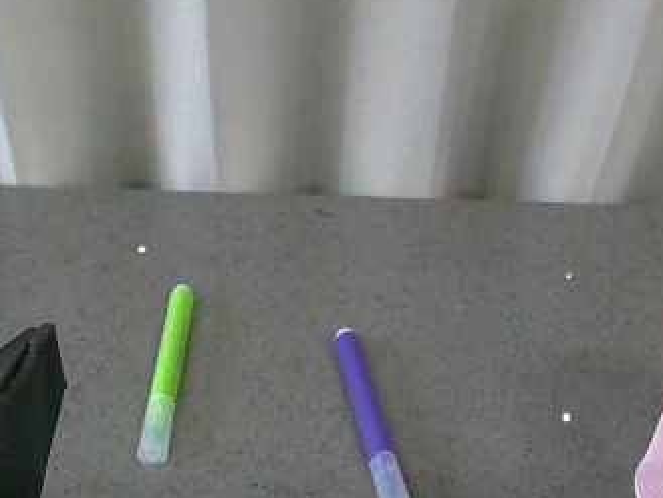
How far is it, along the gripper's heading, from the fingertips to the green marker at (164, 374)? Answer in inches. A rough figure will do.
11
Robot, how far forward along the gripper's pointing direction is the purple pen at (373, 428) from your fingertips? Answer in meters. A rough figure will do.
0.24
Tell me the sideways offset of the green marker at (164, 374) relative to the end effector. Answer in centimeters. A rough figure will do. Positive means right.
-9
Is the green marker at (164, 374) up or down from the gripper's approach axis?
down
